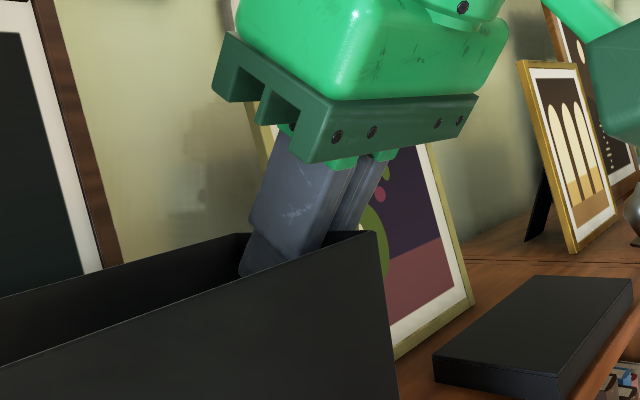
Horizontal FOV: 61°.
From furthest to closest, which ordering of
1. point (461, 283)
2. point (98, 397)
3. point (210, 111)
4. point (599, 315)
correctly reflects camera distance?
point (461, 283) > point (210, 111) > point (599, 315) > point (98, 397)

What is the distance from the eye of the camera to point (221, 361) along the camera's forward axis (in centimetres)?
14.7

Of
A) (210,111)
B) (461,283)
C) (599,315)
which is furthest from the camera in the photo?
(461,283)

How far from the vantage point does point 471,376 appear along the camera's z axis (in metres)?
0.386

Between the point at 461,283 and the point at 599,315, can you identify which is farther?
the point at 461,283

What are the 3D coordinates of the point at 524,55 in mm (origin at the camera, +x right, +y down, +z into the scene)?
(428, -303, 1140)

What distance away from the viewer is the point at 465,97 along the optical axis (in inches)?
8.19

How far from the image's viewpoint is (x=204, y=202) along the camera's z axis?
20.00 inches

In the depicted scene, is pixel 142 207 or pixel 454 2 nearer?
pixel 454 2

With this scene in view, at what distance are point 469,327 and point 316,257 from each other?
0.308 meters

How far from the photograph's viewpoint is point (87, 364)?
120mm

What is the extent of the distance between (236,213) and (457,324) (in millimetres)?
239

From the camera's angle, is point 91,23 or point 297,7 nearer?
point 297,7

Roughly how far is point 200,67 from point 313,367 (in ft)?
1.305

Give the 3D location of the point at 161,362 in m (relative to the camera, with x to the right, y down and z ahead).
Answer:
(-0.039, 0.040, 0.133)

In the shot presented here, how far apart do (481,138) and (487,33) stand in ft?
2.658

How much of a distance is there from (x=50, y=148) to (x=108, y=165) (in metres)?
0.180

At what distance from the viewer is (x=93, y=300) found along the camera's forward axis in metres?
0.203

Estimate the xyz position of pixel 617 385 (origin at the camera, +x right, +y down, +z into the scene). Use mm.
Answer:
(287, 179, 524)

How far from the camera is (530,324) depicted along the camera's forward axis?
43.4 cm

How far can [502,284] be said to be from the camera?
2.049 feet

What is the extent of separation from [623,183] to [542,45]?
14.06 inches

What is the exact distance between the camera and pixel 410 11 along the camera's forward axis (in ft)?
0.490
